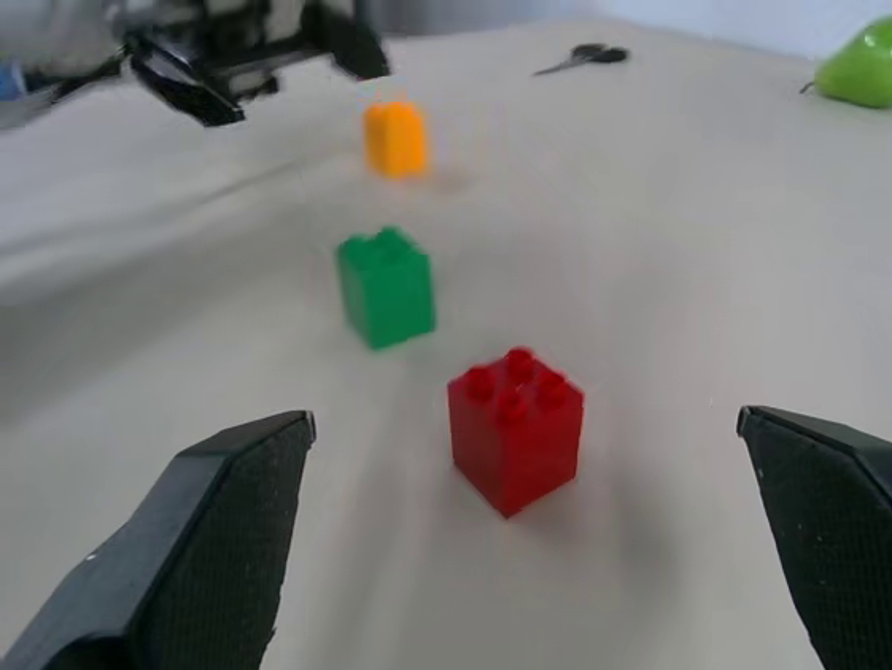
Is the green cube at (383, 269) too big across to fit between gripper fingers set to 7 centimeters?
Nope
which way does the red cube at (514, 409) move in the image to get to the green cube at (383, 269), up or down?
Up
